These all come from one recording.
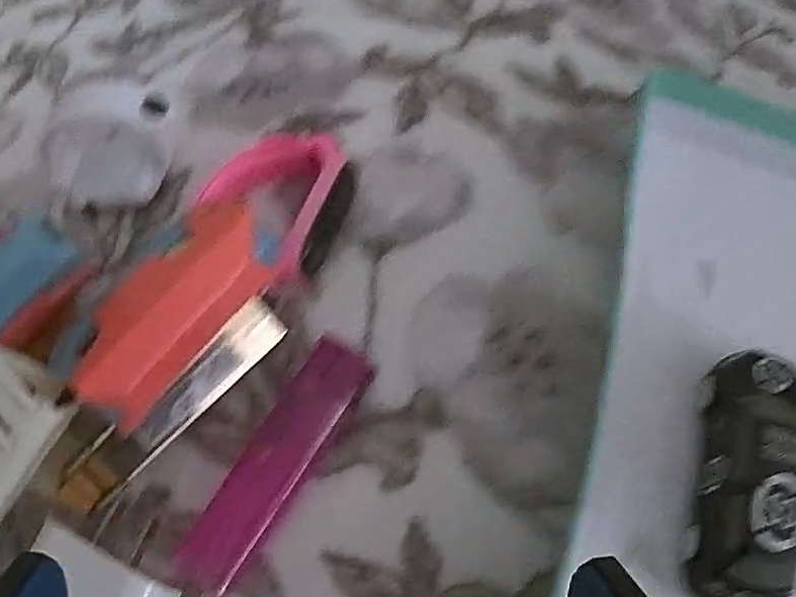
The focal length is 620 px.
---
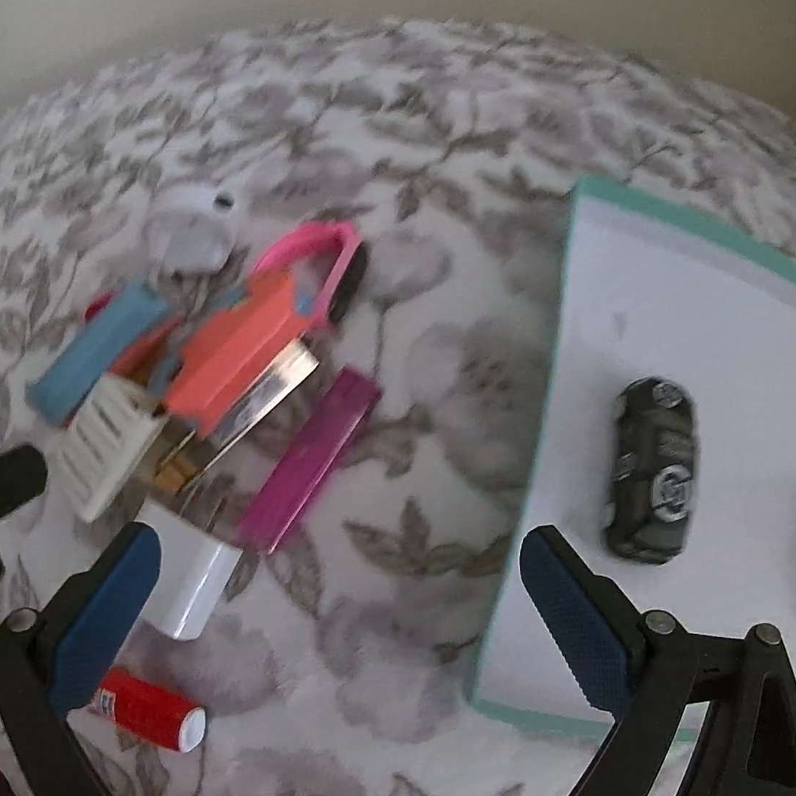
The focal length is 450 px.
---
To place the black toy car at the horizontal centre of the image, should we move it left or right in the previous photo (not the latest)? left
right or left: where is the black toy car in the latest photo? right
